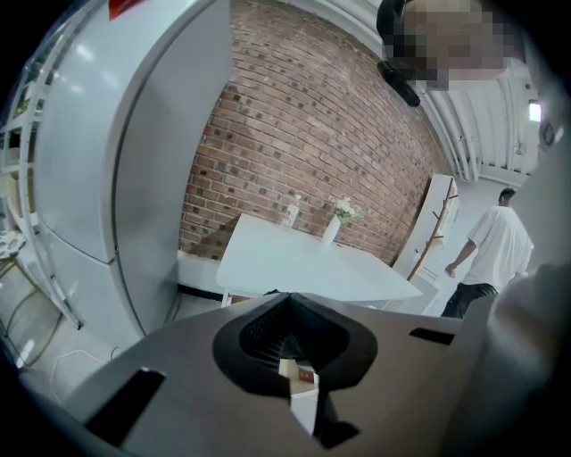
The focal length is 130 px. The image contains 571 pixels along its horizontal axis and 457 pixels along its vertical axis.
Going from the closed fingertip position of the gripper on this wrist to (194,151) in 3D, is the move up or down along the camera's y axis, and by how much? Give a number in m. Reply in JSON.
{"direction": "up", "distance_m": 0.423}

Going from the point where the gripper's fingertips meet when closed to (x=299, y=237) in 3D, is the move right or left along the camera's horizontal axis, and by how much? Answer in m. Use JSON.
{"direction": "right", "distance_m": 0.067}

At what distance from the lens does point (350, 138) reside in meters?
0.775

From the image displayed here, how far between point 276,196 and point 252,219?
195 millimetres

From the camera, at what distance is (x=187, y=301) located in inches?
29.94

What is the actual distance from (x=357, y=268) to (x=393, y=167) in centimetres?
96.0

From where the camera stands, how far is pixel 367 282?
0.543m

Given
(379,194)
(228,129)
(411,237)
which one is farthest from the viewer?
(411,237)

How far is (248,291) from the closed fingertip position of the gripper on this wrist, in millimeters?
214

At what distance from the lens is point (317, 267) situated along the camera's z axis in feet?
1.680

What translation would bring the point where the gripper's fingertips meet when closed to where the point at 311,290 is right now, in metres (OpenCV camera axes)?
(0.065, 0.130, 0.250)

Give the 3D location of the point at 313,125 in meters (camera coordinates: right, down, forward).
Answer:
(0.165, -0.618, 0.697)

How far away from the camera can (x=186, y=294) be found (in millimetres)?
801

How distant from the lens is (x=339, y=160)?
81.4 centimetres

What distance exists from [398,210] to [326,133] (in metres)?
1.050

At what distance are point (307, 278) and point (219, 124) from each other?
0.860 metres

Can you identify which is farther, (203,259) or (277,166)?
(203,259)

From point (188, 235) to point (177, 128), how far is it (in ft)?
2.051

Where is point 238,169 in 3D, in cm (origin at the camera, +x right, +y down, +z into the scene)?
(-26.8, -32.2, 69.6)

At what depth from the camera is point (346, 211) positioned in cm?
74.4

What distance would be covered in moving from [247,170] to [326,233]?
611mm

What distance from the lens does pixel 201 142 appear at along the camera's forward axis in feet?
1.935

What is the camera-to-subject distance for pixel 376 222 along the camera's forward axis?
108.6 cm

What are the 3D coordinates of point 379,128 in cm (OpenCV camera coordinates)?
(73.1, -76.8, 78.9)

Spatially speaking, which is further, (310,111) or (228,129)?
(310,111)

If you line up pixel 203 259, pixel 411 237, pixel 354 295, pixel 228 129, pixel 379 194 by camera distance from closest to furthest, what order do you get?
pixel 354 295
pixel 228 129
pixel 203 259
pixel 379 194
pixel 411 237

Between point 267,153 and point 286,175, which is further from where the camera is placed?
point 286,175
